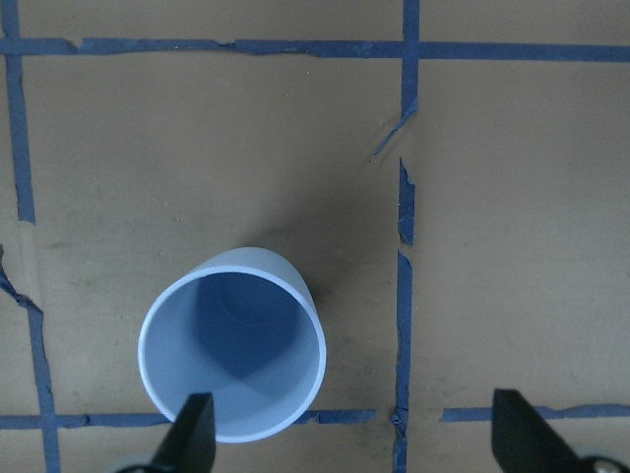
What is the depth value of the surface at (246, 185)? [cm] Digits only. 28.0
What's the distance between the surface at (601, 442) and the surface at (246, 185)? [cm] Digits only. 30.3
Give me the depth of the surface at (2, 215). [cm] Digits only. 27.7
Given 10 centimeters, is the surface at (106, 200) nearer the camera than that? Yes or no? No.
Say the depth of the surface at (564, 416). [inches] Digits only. 12.3
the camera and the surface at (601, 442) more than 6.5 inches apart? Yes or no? Yes.
